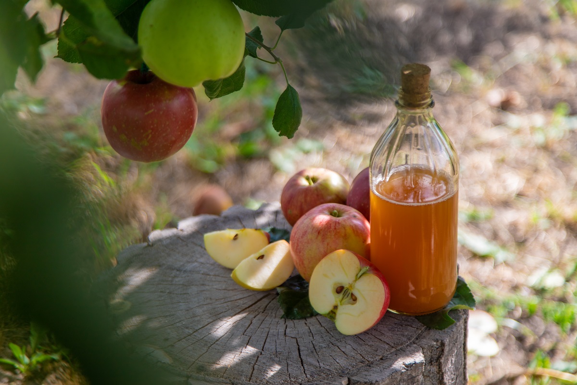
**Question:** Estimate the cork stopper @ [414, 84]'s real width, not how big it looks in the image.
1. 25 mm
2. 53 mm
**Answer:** 1

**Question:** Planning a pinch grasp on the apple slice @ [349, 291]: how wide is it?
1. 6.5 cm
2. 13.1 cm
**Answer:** 1

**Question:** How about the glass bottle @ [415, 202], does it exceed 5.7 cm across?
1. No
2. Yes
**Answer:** 2

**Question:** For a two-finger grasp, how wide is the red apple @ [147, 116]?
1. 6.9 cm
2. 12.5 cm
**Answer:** 1

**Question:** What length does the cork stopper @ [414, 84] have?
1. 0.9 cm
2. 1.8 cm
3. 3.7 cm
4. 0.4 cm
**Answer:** 3

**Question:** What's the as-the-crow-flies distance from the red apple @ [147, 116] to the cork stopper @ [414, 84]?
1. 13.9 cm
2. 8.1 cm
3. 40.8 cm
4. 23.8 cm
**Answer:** 4

